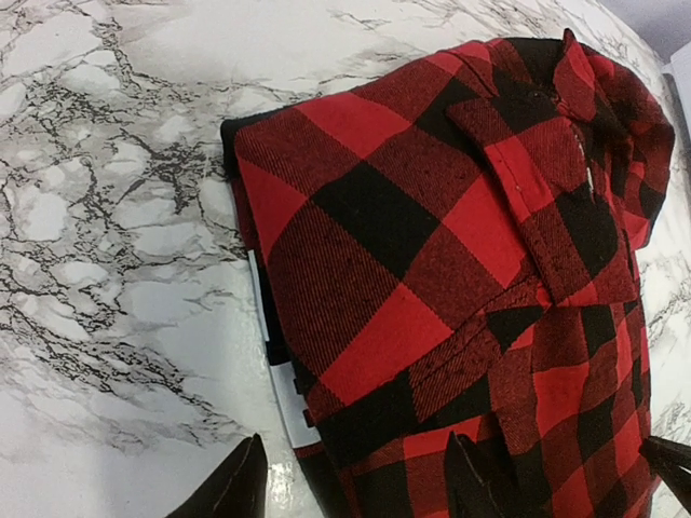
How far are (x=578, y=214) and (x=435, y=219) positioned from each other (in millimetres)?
70

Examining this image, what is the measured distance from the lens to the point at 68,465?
0.105 metres

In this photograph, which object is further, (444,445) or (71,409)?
(444,445)

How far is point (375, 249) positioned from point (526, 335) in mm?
76

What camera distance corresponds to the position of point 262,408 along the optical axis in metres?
0.136

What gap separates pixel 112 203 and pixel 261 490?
0.121m

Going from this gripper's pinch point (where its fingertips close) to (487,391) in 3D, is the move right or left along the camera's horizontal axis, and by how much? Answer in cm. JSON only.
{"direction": "right", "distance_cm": 5.1}

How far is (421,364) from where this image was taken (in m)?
0.116

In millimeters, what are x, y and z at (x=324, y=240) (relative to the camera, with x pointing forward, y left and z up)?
(120, 9, 9)

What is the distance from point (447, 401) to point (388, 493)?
2.39 inches

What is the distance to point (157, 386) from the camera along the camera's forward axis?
12.4 centimetres

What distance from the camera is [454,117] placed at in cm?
14.6

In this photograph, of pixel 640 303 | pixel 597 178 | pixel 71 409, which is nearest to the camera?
pixel 71 409

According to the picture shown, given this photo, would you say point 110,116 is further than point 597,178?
No

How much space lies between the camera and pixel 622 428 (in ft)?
0.618

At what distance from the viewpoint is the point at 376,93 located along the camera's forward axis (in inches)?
5.91

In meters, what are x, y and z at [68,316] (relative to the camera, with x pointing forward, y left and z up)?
(0.115, 0.114, -0.020)

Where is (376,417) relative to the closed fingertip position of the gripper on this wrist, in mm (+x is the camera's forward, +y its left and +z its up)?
(18, -7, 4)

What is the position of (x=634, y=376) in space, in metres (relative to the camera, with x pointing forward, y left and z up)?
(0.203, -0.207, -0.081)

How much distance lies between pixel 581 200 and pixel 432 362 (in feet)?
0.327

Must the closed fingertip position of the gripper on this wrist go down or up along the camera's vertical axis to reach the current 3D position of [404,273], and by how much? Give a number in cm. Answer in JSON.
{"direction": "up", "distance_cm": 5.1}

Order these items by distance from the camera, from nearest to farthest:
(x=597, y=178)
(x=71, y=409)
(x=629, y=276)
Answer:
(x=71, y=409) < (x=629, y=276) < (x=597, y=178)

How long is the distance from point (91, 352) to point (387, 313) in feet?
0.382

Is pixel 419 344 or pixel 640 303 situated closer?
pixel 419 344

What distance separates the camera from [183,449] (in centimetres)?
12.3

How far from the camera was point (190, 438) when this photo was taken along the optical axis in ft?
0.411

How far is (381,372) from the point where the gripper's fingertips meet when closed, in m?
0.029
